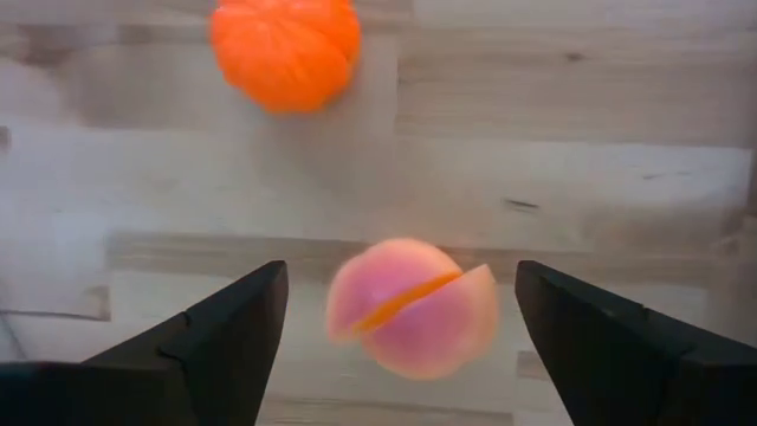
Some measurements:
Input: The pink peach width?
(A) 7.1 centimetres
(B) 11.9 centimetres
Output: A
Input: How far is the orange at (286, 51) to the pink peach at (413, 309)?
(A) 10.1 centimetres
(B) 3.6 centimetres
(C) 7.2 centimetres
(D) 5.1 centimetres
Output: A
